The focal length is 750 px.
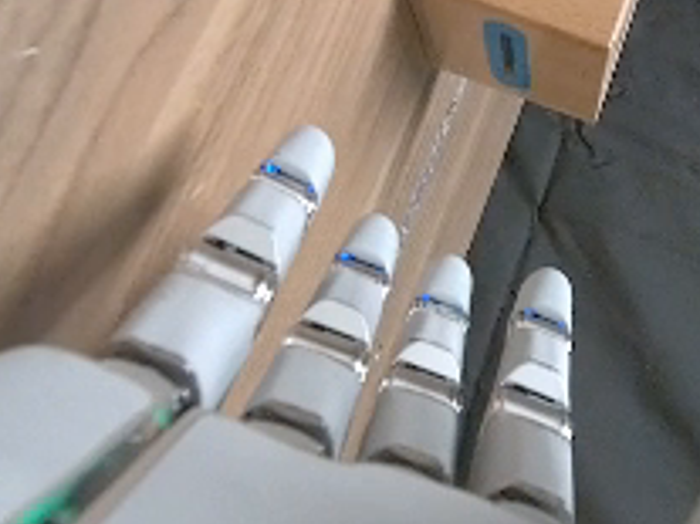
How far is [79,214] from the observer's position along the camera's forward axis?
17.5 cm

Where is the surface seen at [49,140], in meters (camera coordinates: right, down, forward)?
(-0.057, -0.022, 0.159)

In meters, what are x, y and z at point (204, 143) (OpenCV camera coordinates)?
(-0.037, -0.029, 0.212)

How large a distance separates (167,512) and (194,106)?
145 millimetres

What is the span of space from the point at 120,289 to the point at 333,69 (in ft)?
0.39

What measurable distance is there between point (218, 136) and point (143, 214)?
34 millimetres

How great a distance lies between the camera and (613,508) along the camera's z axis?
0.62 m

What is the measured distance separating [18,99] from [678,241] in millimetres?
662

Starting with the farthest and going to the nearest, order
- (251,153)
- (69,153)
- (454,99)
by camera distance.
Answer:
1. (454,99)
2. (251,153)
3. (69,153)

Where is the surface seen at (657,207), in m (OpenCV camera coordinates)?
(0.306, -0.049, 0.702)

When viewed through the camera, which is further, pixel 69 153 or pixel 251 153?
pixel 251 153

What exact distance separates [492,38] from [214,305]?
25.1cm

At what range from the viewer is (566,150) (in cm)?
72.9

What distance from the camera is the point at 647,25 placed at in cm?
76.7

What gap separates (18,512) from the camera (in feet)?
0.23

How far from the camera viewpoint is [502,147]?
710mm

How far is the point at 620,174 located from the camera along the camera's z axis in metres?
0.72

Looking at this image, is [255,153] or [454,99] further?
[454,99]

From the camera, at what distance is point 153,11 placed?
177 millimetres

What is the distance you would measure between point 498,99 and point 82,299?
0.47 m

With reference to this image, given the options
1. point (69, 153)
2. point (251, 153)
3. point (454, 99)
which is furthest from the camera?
point (454, 99)

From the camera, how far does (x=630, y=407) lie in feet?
2.14
